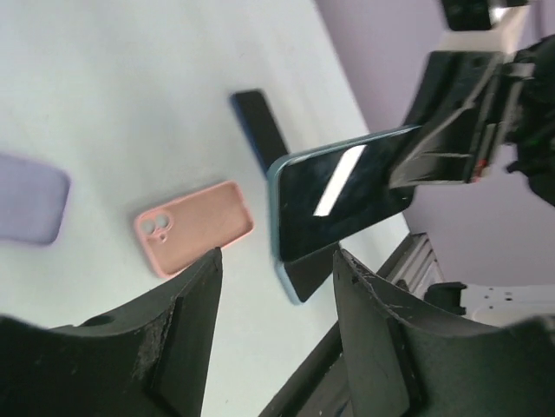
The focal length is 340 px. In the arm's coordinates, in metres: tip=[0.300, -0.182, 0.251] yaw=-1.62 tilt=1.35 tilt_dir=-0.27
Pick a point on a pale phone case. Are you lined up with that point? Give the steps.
Pale phone case: pixel (176, 232)
Spot straight below the gripper: (102, 301)
Gap right in the picture ≈ 0.064 m
Gap up in the picture ≈ 0.080 m
Picture right, in the arm's axes = (cos(yaw), sin(yaw)) = (cos(-1.62), sin(-1.62)) = (-0.049, -0.999)
Picture up, in the arm's axes = (-sin(yaw), cos(yaw)) = (0.999, -0.049)
Move = gap right × picture right + gap up × picture up = 0.064 × (-0.049, -0.999) + 0.080 × (0.999, -0.049) = (0.077, -0.068) m
Goal = tip + move = (0.300, -0.182) + (0.077, -0.068) = (0.377, -0.250) m
Distance to move = √(0.077² + (-0.068)²) = 0.103 m
Lined up (within 0.02 m)? 0.103 ≥ 0.02, so no
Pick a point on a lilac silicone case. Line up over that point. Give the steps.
Lilac silicone case: pixel (33, 187)
Spot straight below the gripper: (102, 301)
Gap right in the picture ≈ -0.076 m
Gap up in the picture ≈ 0.090 m
Picture right, in the arm's axes = (cos(yaw), sin(yaw)) = (cos(-1.62), sin(-1.62)) = (-0.049, -0.999)
Picture up, in the arm's axes = (-sin(yaw), cos(yaw)) = (0.999, -0.049)
Move = gap right × picture right + gap up × picture up = -0.076 × (-0.049, -0.999) + 0.090 × (0.999, -0.049) = (0.094, 0.072) m
Goal = tip + move = (0.300, -0.182) + (0.094, 0.072) = (0.394, -0.110) m
Distance to move = √(0.094² + 0.072²) = 0.118 m
Already lined up (within 0.02 m)? 0.118 ≥ 0.02, so no
